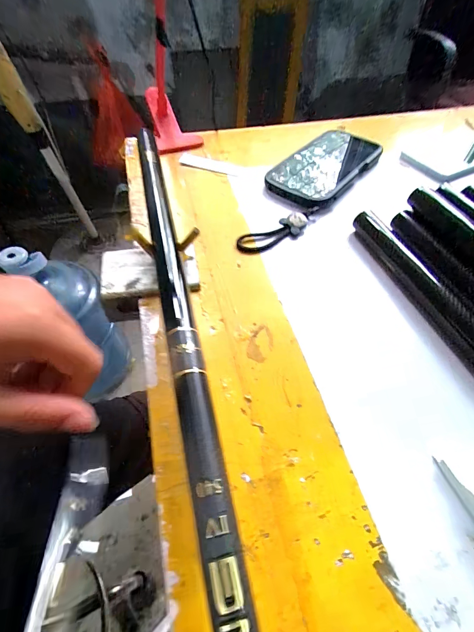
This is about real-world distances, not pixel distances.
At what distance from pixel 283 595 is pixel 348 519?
50 millimetres

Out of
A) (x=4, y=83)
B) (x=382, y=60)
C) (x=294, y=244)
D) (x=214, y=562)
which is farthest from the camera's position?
(x=382, y=60)

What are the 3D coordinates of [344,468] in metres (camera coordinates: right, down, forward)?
(0.064, 0.090, 0.191)

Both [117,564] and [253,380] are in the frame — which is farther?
[117,564]

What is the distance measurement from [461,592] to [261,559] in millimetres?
98

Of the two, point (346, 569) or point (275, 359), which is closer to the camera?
point (346, 569)

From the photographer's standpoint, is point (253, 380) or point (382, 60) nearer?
point (253, 380)

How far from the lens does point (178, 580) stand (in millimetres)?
159

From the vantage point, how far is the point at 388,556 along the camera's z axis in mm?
167

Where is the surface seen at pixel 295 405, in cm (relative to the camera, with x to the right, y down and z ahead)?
(3.9, 5.9, 21.4)

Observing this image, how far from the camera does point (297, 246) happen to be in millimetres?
320

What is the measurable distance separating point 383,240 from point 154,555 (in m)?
0.837

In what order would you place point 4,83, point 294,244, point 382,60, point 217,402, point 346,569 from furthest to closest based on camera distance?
point 382,60, point 4,83, point 294,244, point 217,402, point 346,569

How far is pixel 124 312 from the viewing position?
279 millimetres

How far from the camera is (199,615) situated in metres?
0.151

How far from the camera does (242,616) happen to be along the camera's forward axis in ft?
0.411

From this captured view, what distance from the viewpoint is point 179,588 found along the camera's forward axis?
0.516ft

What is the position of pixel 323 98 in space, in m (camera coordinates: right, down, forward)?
(0.346, -0.865, 1.284)

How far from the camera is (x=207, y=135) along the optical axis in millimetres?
450

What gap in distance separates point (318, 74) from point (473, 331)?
1.279 metres

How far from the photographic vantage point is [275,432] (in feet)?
0.670

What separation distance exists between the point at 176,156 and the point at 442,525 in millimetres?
433

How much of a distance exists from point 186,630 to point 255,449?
0.286 ft
